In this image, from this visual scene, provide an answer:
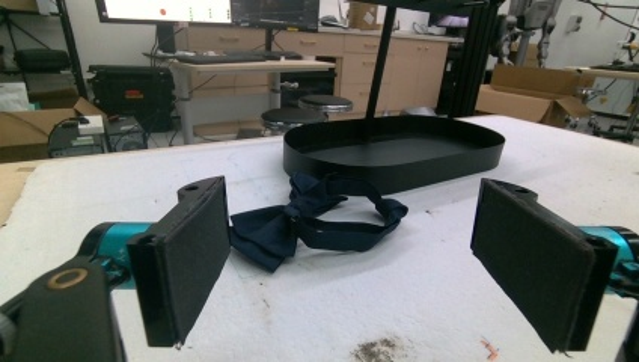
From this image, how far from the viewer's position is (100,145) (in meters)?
1.260

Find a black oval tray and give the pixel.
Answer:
(392, 160)

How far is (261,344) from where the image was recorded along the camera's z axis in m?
0.149

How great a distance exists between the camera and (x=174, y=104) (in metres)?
2.603

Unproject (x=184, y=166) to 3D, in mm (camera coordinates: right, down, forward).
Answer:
(-140, -14, 340)

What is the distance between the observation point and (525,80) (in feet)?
7.030

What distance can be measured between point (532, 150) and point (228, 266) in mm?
479

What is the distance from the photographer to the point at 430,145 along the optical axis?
46.1 centimetres

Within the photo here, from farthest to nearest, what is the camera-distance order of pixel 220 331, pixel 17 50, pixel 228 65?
1. pixel 17 50
2. pixel 228 65
3. pixel 220 331

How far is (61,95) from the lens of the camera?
7.272ft

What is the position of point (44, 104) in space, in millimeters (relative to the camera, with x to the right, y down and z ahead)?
(-1758, -483, 2079)

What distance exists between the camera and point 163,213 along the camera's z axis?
0.248 meters

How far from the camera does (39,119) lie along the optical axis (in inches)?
74.61

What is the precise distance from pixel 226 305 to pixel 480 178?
305mm

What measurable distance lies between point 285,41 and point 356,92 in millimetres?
762

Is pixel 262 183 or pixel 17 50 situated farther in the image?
pixel 17 50

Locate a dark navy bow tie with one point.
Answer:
[312, 219]

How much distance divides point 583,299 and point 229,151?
37.0 cm

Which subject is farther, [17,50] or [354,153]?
[17,50]
